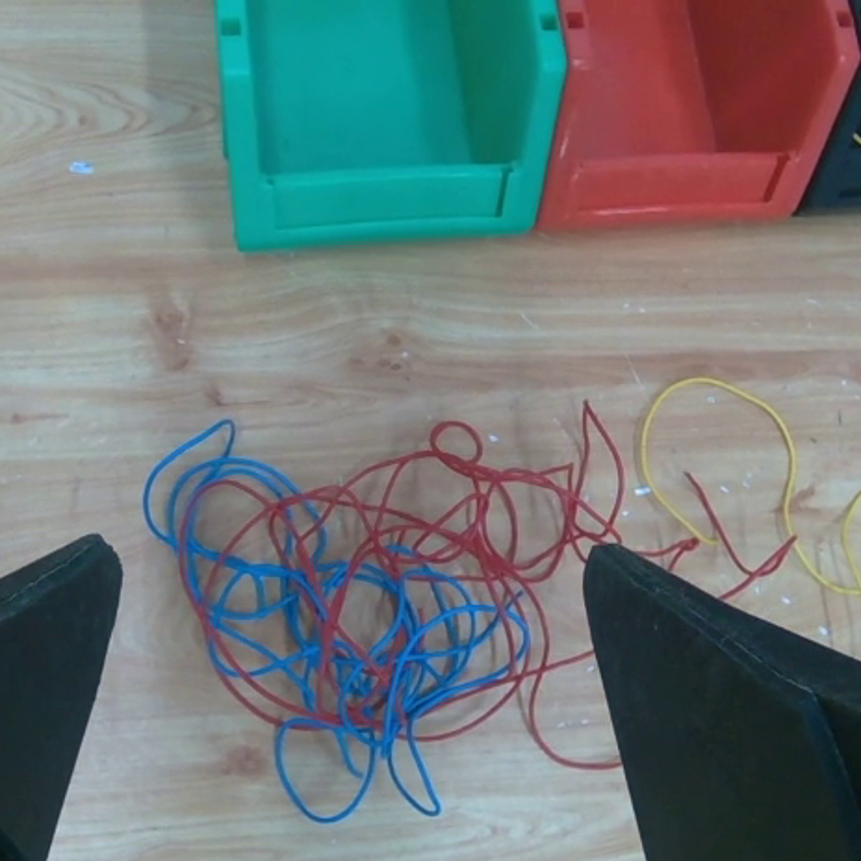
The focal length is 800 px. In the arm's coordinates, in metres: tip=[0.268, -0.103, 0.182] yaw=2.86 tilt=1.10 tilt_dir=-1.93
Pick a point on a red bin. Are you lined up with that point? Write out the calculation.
Red bin: pixel (706, 78)
Going straight down, the gripper lands at: (291, 593)
Offset right in the picture ≈ 0.185 m
Offset up in the picture ≈ 0.244 m
Picture right, in the arm's axes = (cos(yaw), sin(yaw)) = (cos(2.86), sin(2.86)) = (-0.961, 0.278)
Picture up, in the arm's axes = (-sin(yaw), cos(yaw)) = (-0.278, -0.961)
Move = offset right * picture right + offset up * picture up = 0.185 * (-0.961, 0.278) + 0.244 * (-0.278, -0.961) = (-0.246, -0.183) m
Target = tip + move = (0.268, -0.103) + (-0.246, -0.183) = (0.022, -0.286) m
Length of the move = sqrt((-0.246)^2 + (-0.183)^2) = 0.307 m
Lined up (within 0.02 m)? 0.307 >= 0.02, so no
